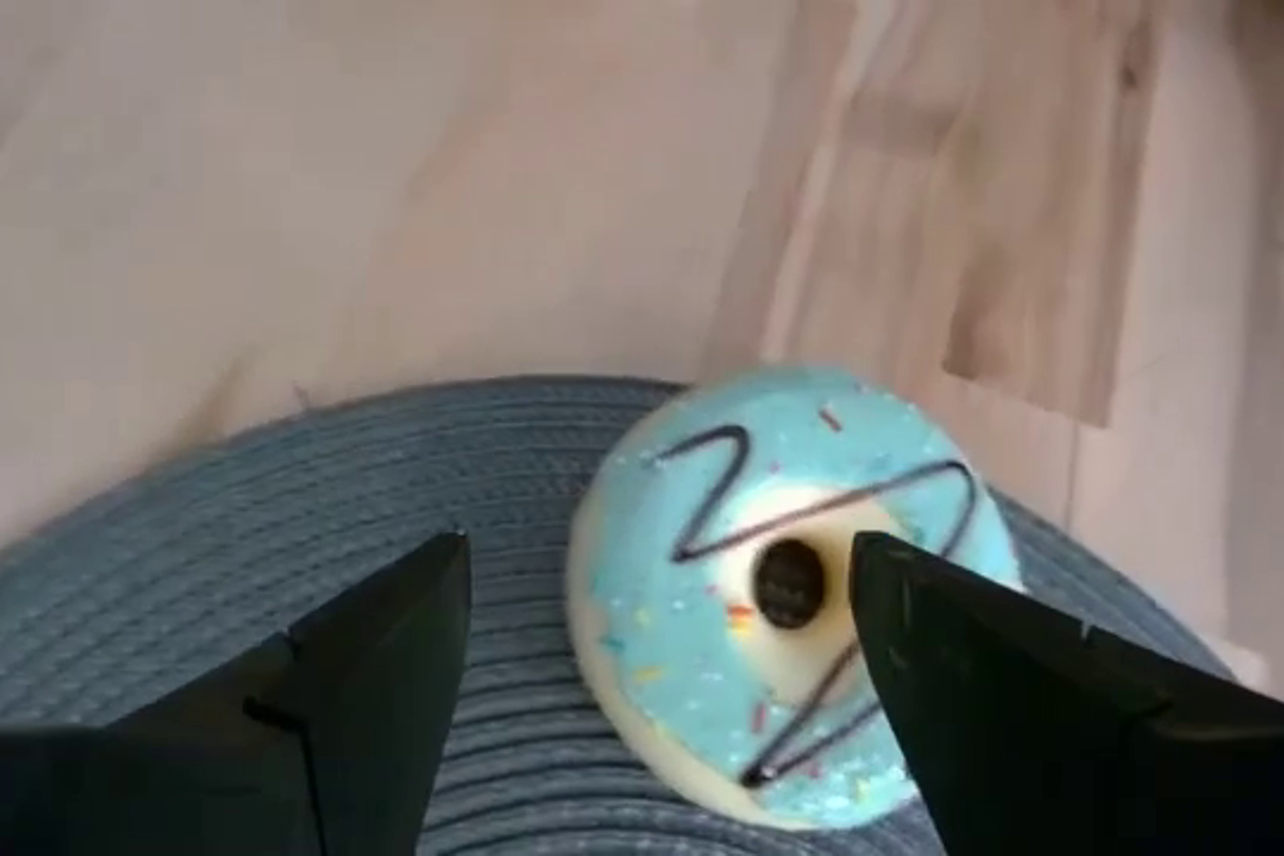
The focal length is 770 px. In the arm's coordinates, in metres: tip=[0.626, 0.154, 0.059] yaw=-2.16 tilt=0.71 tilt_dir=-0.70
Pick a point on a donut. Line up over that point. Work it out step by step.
Donut: pixel (778, 593)
Going straight down, the gripper lands at: (643, 591)
Offset right in the image ≈ 0.025 m
Offset up in the image ≈ 0.001 m
Image right, in the arm's axes = (cos(yaw), sin(yaw)) = (cos(-2.16), sin(-2.16)) = (-0.556, -0.831)
Image up, in the arm's axes = (-sin(yaw), cos(yaw)) = (0.831, -0.556)
Move = offset right * image right + offset up * image up = 0.025 * (-0.556, -0.831) + 0.001 * (0.831, -0.556) = (-0.013, -0.021) m
New position = tip + move = (0.626, 0.154) + (-0.013, -0.021) = (0.613, 0.133) m
Length of the move = sqrt((-0.013)^2 + (-0.021)^2) = 0.025 m
Lined up to begin with (within 0.02 m)? 0.025 >= 0.02, so no
